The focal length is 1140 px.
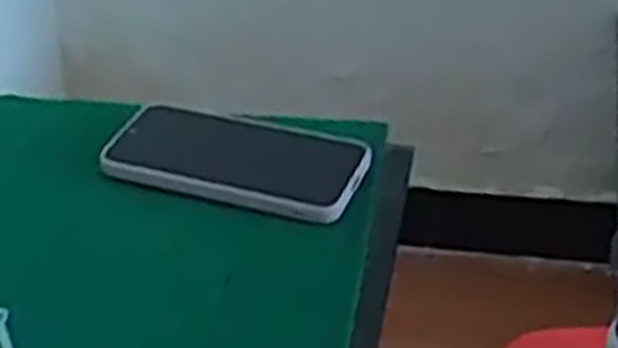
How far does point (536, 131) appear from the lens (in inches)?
64.11

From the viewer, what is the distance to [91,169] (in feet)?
2.253

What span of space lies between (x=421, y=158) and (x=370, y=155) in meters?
0.997

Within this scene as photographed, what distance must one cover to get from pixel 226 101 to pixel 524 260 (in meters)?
0.531

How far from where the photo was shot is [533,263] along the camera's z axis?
5.718 feet

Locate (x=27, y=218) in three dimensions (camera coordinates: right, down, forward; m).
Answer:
(-0.176, 0.028, 0.703)

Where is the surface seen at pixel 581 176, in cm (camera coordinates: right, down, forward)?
(39.2, 0.4, 166.8)

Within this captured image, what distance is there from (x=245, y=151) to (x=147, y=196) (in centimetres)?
6.6

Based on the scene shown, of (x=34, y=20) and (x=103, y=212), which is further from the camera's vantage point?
(x=34, y=20)

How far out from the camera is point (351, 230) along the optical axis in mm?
647

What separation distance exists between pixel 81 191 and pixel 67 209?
16 millimetres

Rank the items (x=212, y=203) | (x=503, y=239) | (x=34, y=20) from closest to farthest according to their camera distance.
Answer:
(x=212, y=203) < (x=34, y=20) < (x=503, y=239)

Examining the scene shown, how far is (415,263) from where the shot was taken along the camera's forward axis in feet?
5.864

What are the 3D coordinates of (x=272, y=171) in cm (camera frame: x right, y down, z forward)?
(-2.2, -0.2, 67.1)

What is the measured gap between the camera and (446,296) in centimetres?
178.6

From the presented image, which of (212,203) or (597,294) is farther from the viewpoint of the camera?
(597,294)

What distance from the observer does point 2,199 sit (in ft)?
2.289

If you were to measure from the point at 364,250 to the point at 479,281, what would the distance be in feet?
3.829

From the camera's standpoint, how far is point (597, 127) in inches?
63.32

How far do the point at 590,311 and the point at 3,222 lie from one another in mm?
1248

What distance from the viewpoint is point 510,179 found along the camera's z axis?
1686mm

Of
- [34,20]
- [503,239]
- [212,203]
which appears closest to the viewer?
[212,203]
